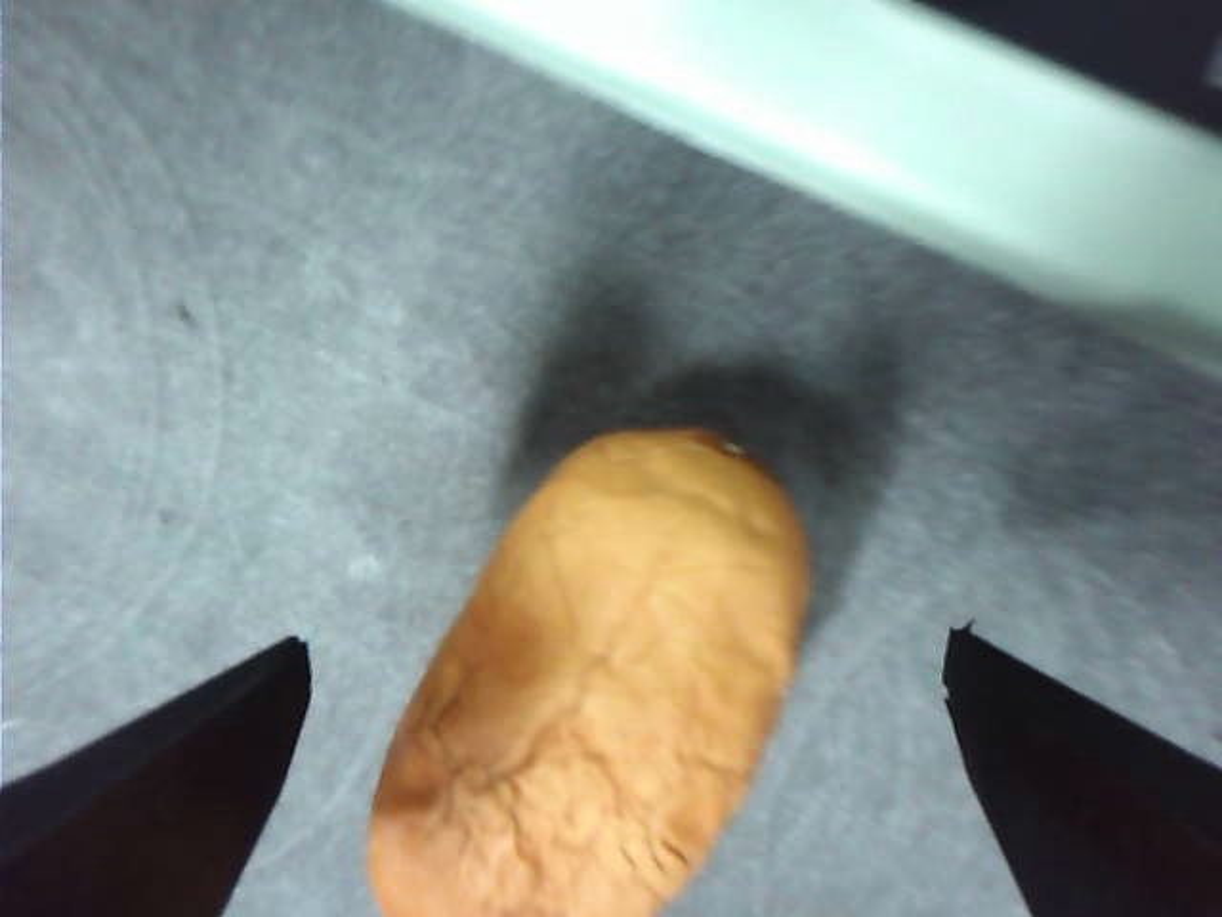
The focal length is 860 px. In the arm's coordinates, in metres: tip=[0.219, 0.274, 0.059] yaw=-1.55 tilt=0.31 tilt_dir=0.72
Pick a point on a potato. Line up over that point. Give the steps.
Potato: pixel (600, 679)
Spot straight below the gripper: (633, 662)
Error right in the image ≈ -0.002 m
Error up in the image ≈ 0.002 m
Image right, in the arm's axes = (cos(yaw), sin(yaw)) = (cos(-1.55), sin(-1.55)) = (0.021, -1.000)
Image up, in the arm's axes = (-sin(yaw), cos(yaw)) = (1.000, 0.021)
Move = error right × image right + error up × image up = -0.002 × (0.021, -1.000) + 0.002 × (1.000, 0.021) = (0.002, 0.002) m
New position = tip + move = (0.219, 0.274) + (0.002, 0.002) = (0.221, 0.276) m
Length of the move = √(0.002² + 0.002²) = 0.003 m
Lined up before the move (within 0.02 m)? 0.003 < 0.02, so yes
